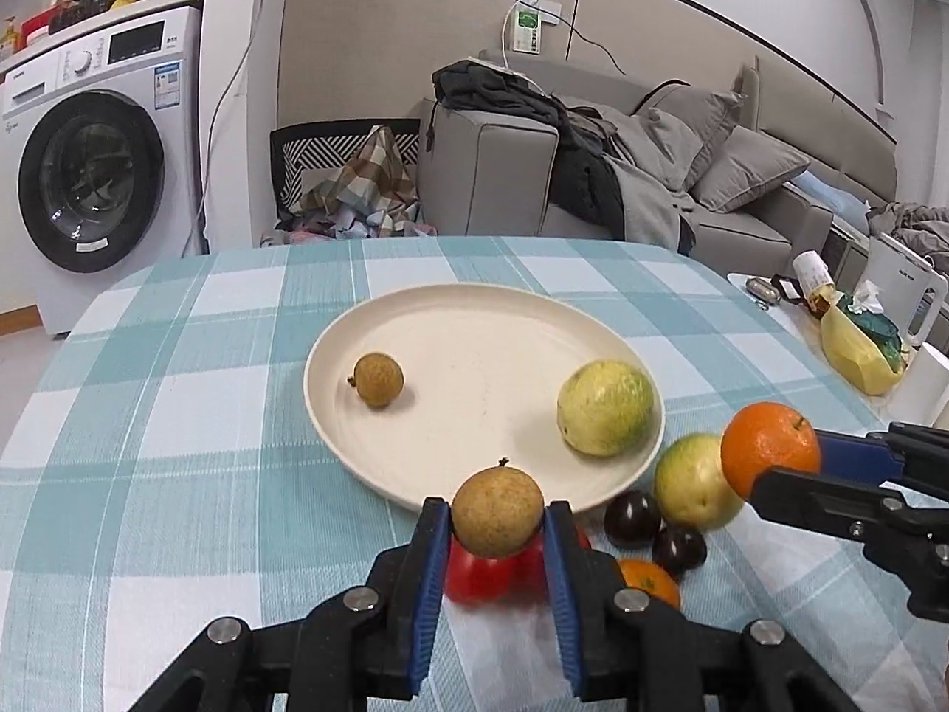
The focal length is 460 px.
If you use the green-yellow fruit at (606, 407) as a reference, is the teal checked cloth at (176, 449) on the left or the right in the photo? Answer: Left.
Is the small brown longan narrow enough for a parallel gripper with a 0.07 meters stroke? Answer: Yes.
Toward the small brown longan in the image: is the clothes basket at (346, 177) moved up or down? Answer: Down.
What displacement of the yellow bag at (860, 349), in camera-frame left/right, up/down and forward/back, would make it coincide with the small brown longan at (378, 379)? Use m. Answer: 0.597 meters left, 0.059 meters down, 0.278 meters back.
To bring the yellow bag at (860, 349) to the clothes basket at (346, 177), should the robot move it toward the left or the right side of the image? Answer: Left.
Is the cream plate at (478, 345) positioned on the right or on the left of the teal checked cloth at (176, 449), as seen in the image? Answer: Right.
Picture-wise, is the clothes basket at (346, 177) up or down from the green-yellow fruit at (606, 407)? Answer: Up.
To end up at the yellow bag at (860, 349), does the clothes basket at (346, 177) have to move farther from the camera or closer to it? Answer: Closer.
